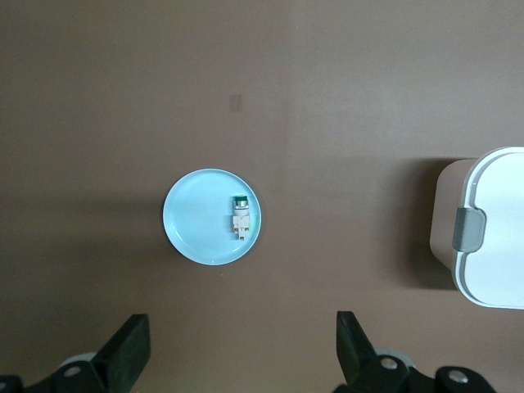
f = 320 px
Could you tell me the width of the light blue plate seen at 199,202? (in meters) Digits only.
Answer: 0.185
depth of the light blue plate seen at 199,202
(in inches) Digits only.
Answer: 23.9
